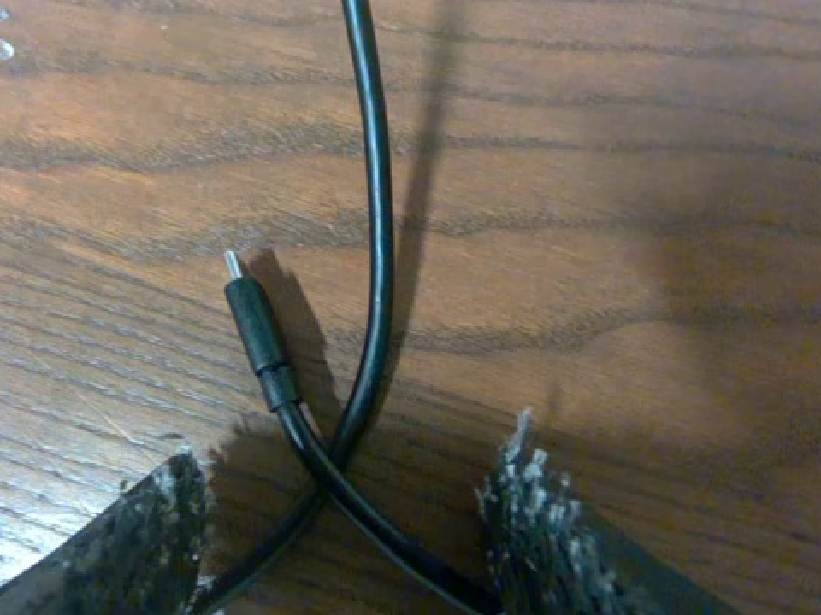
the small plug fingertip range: 4 cm
